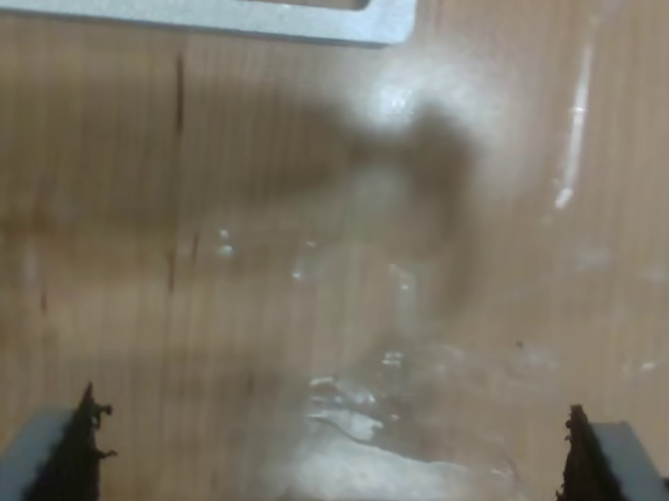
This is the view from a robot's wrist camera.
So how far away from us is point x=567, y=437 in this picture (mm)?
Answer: Looks like 218 mm.
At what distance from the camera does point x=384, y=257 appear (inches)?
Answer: Looks like 8.0 in.
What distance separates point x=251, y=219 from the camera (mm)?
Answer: About 197 mm from the camera.
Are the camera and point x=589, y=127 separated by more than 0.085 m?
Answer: yes
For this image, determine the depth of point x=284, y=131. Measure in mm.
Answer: Estimated at 195 mm.
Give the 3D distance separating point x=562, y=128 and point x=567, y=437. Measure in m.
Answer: It comes to 0.080 m.
